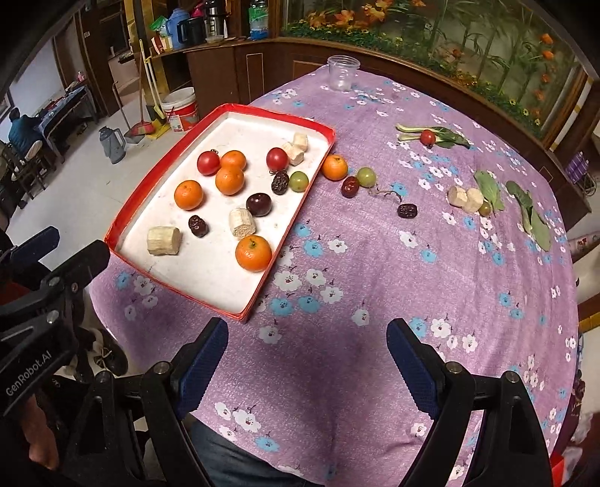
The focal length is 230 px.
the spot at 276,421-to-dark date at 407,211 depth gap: 4.1 inches
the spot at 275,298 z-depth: 8.7 inches
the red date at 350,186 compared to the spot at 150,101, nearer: The red date at 350,186
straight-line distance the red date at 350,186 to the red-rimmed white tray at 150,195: 10.4 inches
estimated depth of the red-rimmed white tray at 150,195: 9.9 inches
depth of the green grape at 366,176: 11.1 inches
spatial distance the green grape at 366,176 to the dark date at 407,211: 2.7 inches
